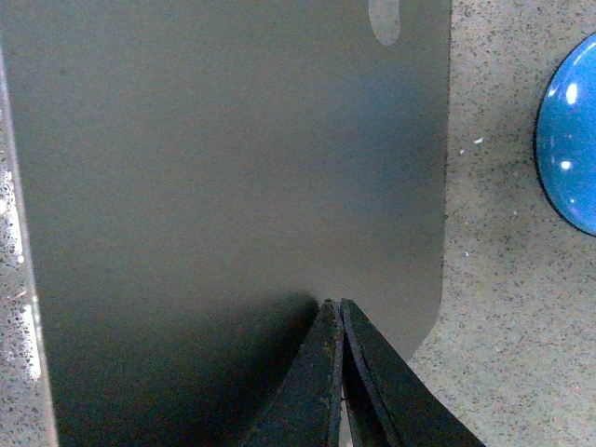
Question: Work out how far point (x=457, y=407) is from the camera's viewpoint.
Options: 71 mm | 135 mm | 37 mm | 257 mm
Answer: 257 mm

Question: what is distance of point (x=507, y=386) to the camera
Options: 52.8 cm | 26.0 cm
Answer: 26.0 cm

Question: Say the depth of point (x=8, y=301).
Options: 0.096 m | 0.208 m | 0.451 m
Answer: 0.208 m

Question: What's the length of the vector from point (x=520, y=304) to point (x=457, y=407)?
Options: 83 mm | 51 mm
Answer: 83 mm

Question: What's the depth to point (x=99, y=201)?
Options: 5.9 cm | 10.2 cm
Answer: 5.9 cm

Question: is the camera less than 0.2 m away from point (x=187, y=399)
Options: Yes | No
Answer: Yes

